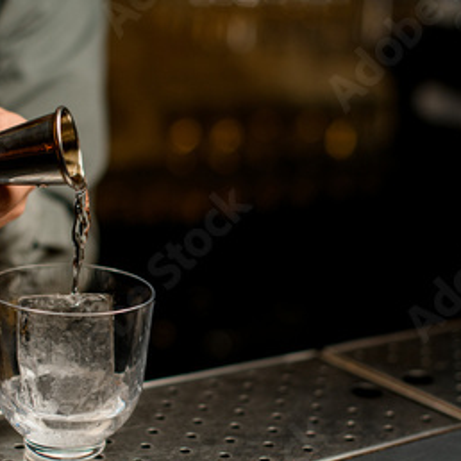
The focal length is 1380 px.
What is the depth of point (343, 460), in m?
0.748
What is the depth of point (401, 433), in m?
0.782
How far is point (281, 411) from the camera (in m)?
0.810
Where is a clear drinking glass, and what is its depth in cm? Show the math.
Position in the image: (67, 354)
Endpoints: (63, 460), (70, 265)
Span in pixels = √((70 - 63)² + (460 - 265)²) = 195 px
Physical span ≈ 9.9 cm
Distance from the camera = focal length × physical span / span in pixels = 1380 × 9.9 / 195 = 70.1 cm
